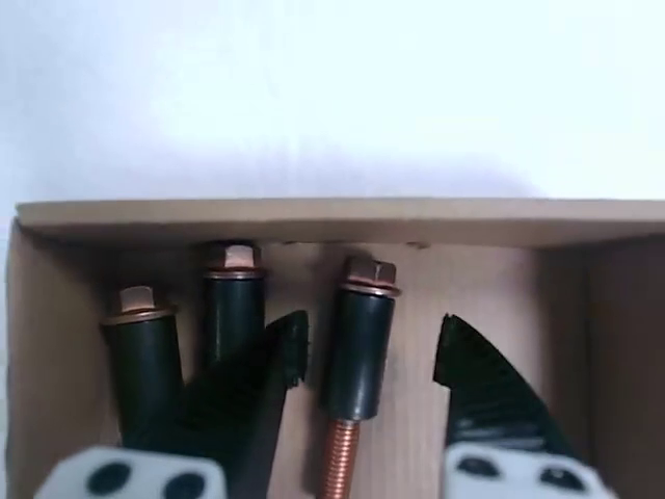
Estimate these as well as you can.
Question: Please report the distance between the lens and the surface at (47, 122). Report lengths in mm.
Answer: 147

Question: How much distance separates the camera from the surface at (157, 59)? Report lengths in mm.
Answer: 149

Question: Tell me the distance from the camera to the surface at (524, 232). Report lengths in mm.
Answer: 118

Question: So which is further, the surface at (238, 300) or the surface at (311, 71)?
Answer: surface at (311, 71)

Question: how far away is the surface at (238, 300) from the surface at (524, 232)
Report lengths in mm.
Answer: 78

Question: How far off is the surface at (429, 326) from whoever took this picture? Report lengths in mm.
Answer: 149

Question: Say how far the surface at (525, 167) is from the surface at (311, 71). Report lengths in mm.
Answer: 76

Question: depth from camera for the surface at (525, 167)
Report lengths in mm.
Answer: 152

